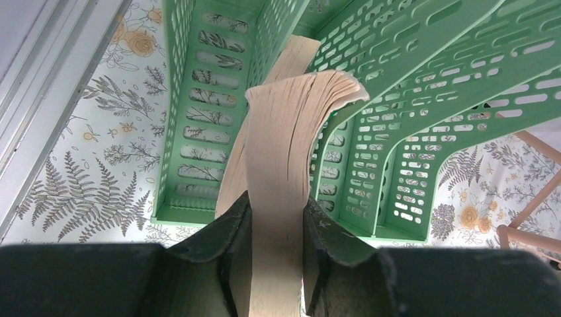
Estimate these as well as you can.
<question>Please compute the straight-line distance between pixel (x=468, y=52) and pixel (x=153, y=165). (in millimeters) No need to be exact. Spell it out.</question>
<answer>three hundred forty-eight millimetres</answer>
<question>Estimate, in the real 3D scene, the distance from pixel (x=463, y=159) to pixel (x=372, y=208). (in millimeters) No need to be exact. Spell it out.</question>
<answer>two hundred fifty-three millimetres</answer>
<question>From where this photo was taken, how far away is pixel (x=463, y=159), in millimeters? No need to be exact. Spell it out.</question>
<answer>four hundred eighty-two millimetres</answer>
